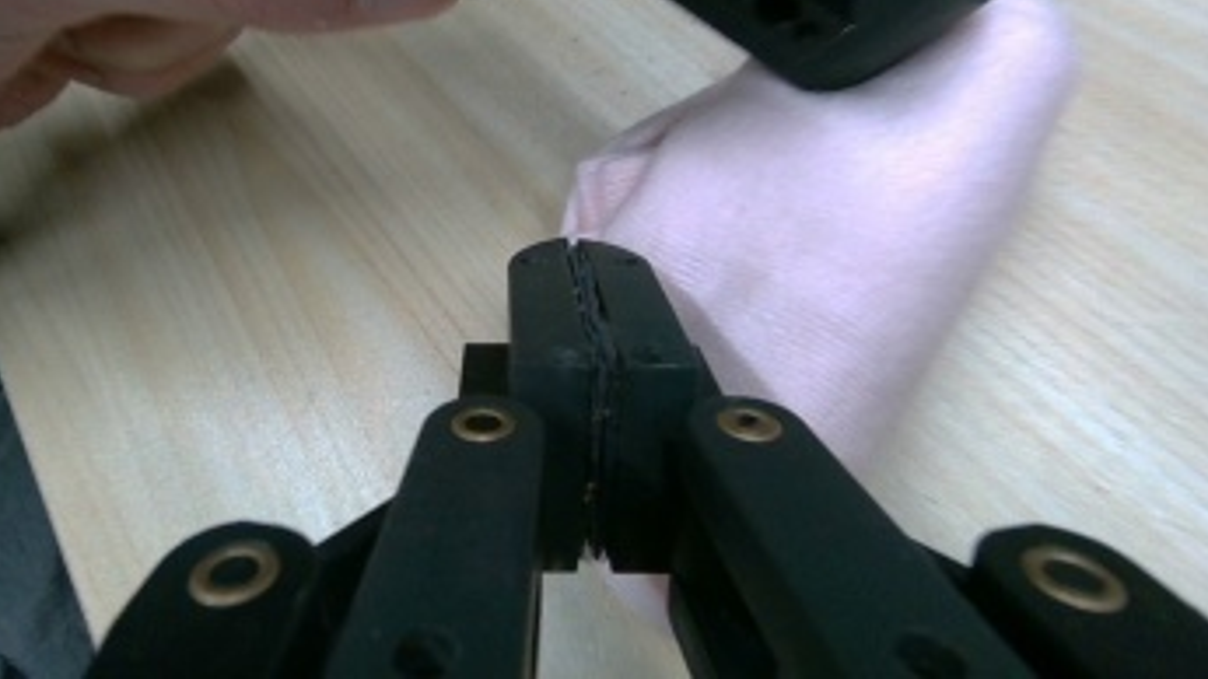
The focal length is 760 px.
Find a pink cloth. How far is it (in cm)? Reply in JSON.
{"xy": [814, 208], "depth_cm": 9.9}
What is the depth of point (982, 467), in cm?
10.4
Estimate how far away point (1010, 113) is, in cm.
9.6
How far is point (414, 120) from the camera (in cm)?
15.4
